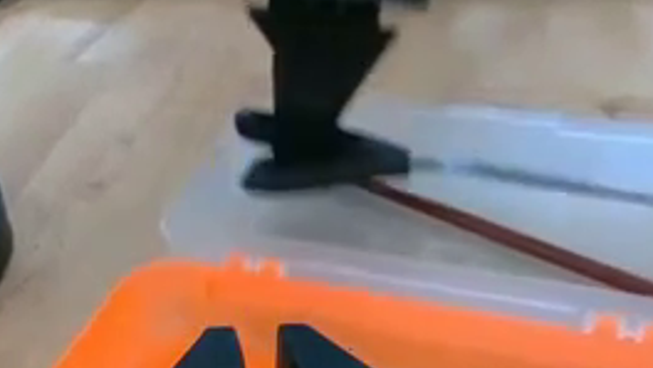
- Give the depth of the brown pencil near <523, 240> relative to the camera. Use m. Roughly is fine. Number only.
= 0.36
- Give the depth of the spot at pixel <233, 171> relative to the camera. Use m. Roughly is fine. Number only.
= 0.42
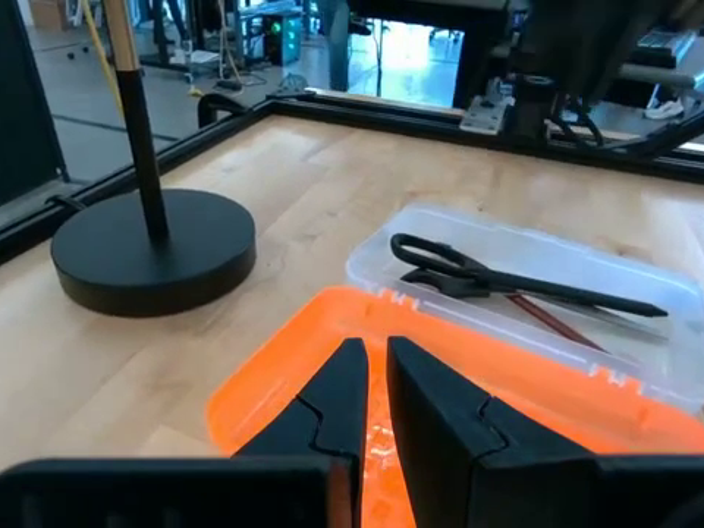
- Give the depth of the pencil near <543, 314> relative to the camera. Use m. Roughly is fine. Number only.
= 0.35
- Give the depth of the spot at pixel <483, 145> relative to the camera. Use m. Roughly is fine. Number only.
= 0.66
